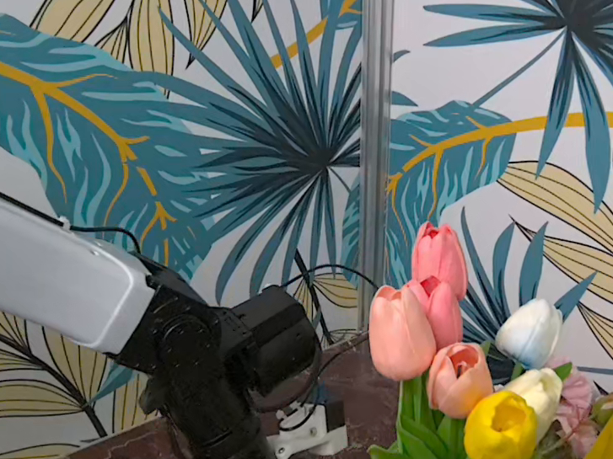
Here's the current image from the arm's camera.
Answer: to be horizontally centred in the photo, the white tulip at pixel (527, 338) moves left.
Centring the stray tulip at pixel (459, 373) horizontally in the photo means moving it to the left.
